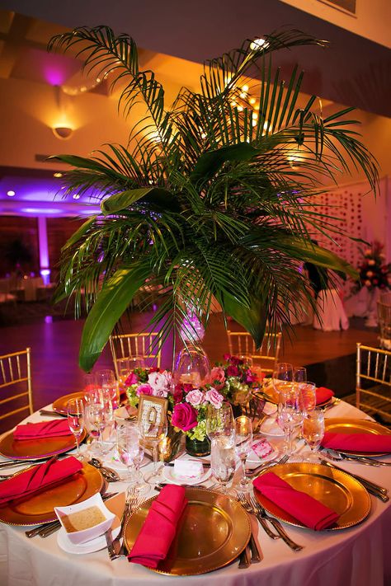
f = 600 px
**How far do you reckon the folded napkin located at (159, 527) is from the small white plate located at (85, 546)? Report lengths in m.**
0.19 m

**How far do you reckon the wine glass located at (243, 446) is from the pink napkin located at (295, 502)? Report lengths in m.**
0.22 m

**How far do you reckon the gold charger plate located at (199, 534) is from the background floral arrangement located at (190, 397)? Report lengths in m.**
0.42 m

**0.15 m wide hole, the folded napkin located at (159, 527) pass or not
(yes/no)**
Yes

